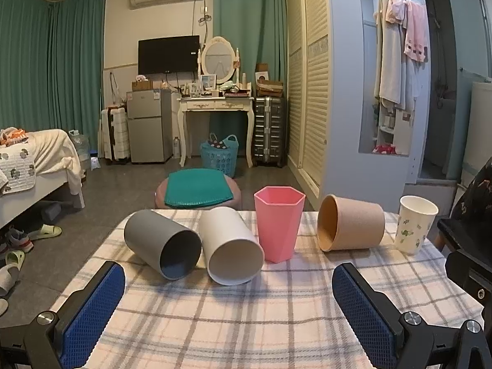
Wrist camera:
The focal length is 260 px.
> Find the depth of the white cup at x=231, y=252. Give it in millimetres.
Approx. 299 mm.
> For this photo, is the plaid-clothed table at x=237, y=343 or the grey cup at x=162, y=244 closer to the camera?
The plaid-clothed table.
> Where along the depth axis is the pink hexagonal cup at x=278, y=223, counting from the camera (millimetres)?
Approx. 326 mm.
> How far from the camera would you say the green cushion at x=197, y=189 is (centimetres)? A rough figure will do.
Approx. 73 cm.
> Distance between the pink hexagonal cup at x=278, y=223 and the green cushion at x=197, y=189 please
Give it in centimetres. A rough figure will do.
Approx. 44 cm.
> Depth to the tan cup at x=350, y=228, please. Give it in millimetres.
Approx. 329 mm.
